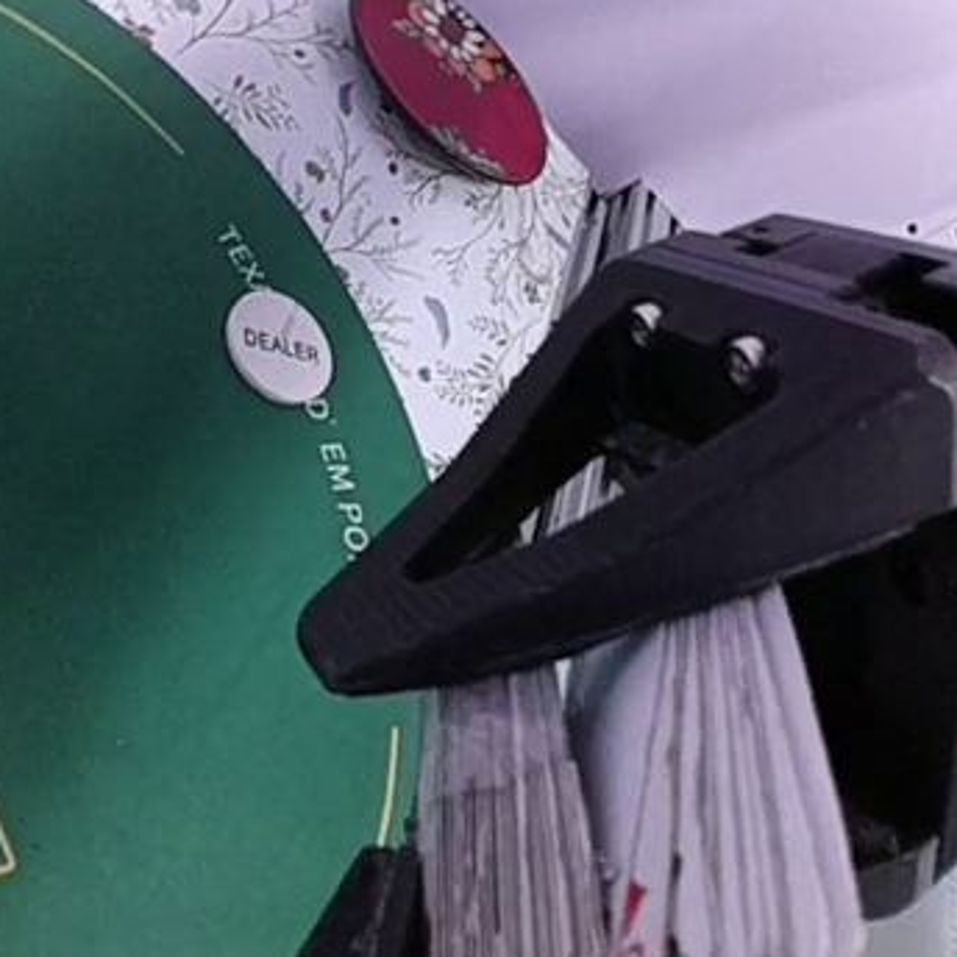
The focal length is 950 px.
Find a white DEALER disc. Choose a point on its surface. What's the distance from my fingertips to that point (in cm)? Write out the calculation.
Where the fingertips would meet: at (513, 885), depth: about 9.4 cm
White DEALER disc: at (282, 346), depth: about 35.2 cm
Forward = object depth - fingertip depth = 35.2 - 9.4 = 25.8 cm
Right of the fingertips: about -8.7 cm
Down from the fingertips: about -7.4 cm
Straight-line distance = sqrt(forward^2 + right^2 + down^2) = sqrt(25.8^2 + (-8.7)^2 + (-7.4)^2) = 28.2 cm
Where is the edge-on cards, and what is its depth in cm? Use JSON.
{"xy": [630, 866], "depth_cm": 7.9}
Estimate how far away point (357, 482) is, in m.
0.35
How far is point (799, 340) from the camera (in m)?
0.11
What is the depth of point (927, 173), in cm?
66.7
